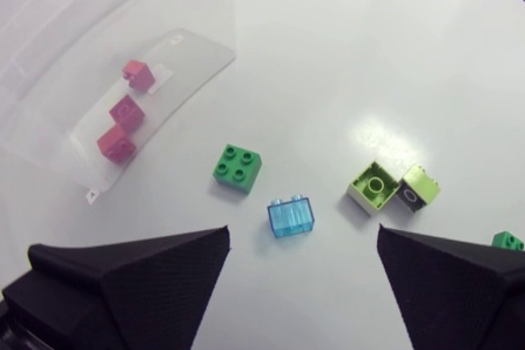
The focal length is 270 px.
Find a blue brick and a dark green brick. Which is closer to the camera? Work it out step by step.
Blue brick: pixel (291, 215), depth ≈ 19.1 cm
Dark green brick: pixel (239, 166), depth ≈ 21.9 cm
Comparison: 19.1 < 21.9
Closer to the camera: blue brick
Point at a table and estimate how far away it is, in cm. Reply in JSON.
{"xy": [468, 102], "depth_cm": 27.6}
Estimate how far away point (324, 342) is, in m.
0.178
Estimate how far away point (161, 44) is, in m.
0.187
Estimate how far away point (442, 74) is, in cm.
29.3
